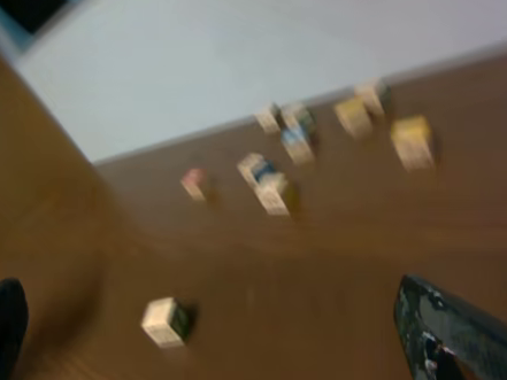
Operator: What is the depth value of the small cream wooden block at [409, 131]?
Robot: The depth is 37.8 cm.
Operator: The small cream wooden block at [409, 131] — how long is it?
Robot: Best guess, 5.2 cm.
